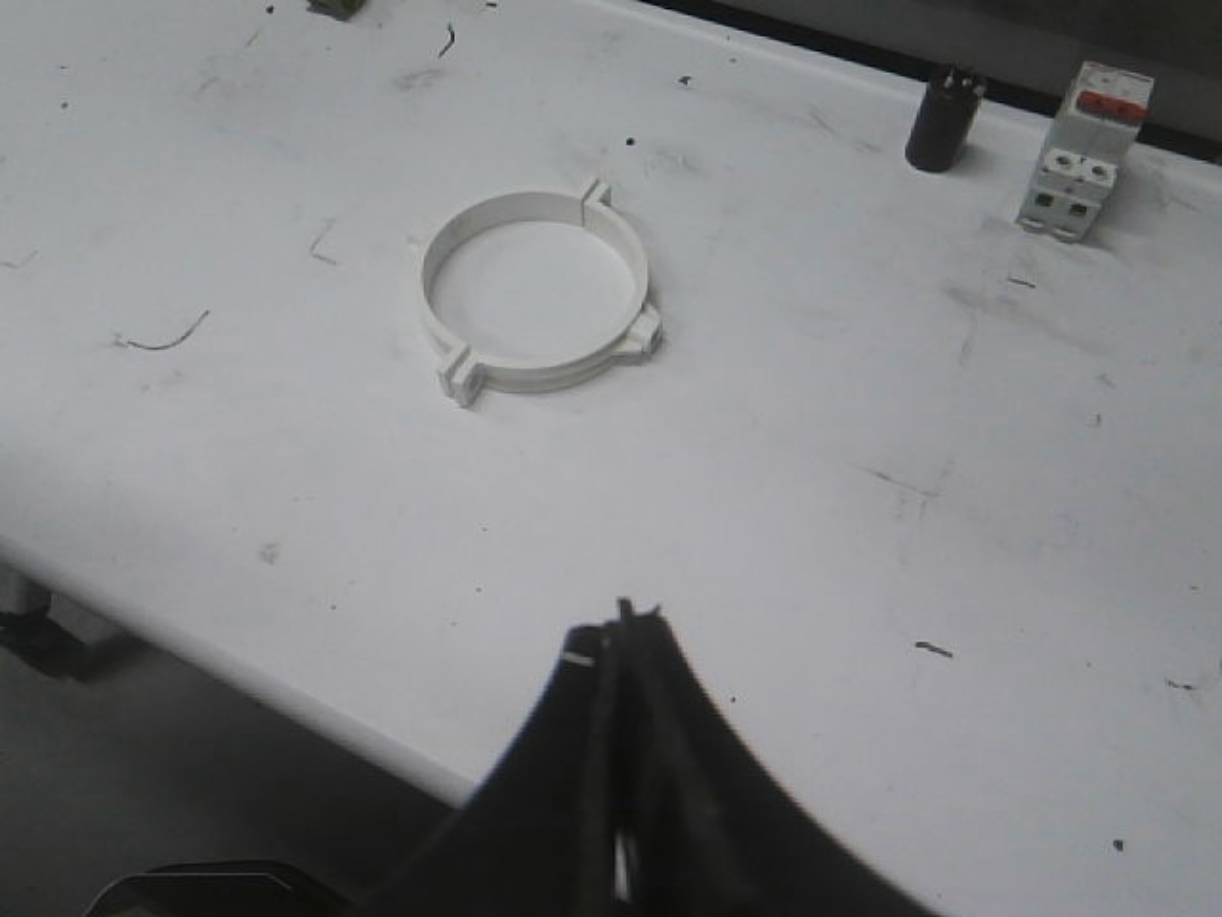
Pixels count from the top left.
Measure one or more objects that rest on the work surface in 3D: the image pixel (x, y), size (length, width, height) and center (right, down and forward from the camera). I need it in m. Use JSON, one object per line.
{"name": "white plastic ring", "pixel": [463, 371], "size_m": [0.125, 0.117, 0.020], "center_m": [-0.038, -0.090, 0.485]}

